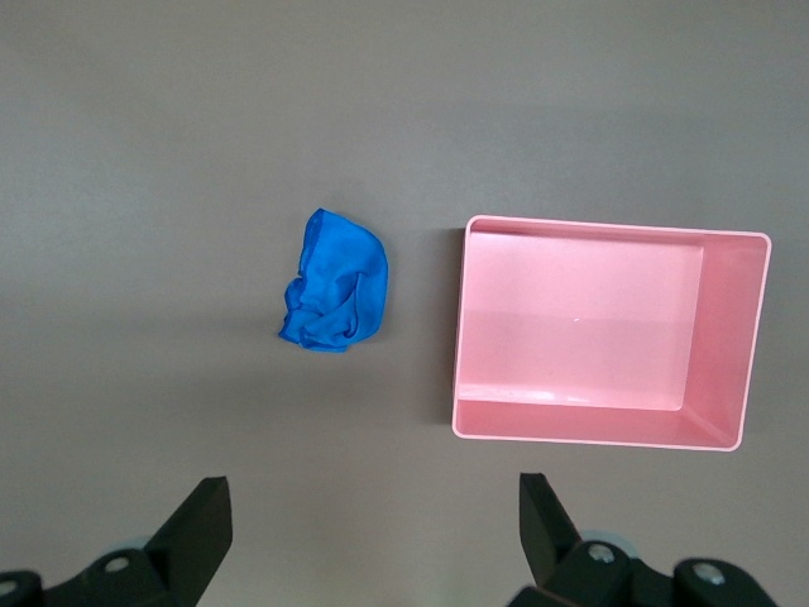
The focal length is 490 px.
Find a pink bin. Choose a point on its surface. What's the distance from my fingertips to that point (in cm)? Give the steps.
Where the fingertips would meet: pixel (375, 483), depth ≈ 16.4 cm
Pink bin: pixel (604, 334), depth ≈ 62.3 cm
Forward = object depth − fingertip depth = 62.3 − 16.4 = 45.9 cm
Right of the fingertips ≈ 26.3 cm
Down from the fingertips ≈ -2.3 cm
Distance = √(forward² + right² + down²) = √(45.9² + 26.3² + (-2.3)²) = 53.0 cm
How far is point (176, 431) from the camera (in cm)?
65.0
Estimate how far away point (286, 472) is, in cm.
65.7
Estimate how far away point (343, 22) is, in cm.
57.6
